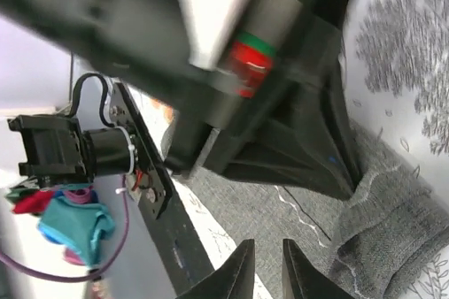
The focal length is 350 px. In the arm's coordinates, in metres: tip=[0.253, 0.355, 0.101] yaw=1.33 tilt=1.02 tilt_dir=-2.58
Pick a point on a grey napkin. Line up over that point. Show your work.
Grey napkin: at (372, 241)
Spot straight below the gripper: (349, 222)
Error right in the picture ≈ 0.009 m
Error up in the picture ≈ -0.010 m
Picture right, in the arm's axes = (cos(yaw), sin(yaw)) = (cos(1.33), sin(1.33)) = (0.238, 0.971)
Picture up, in the arm's axes = (-sin(yaw), cos(yaw)) = (-0.971, 0.238)
Move = error right * picture right + error up * picture up = 0.009 * (0.238, 0.971) + (-0.010) * (-0.971, 0.238) = (0.012, 0.006) m
Goal = tip + move = (0.253, 0.355) + (0.012, 0.006) = (0.265, 0.361) m
Distance to move = sqrt(0.012^2 + 0.006^2) = 0.013 m
Already lined up (within 0.02 m)? 0.013 < 0.02, so yes
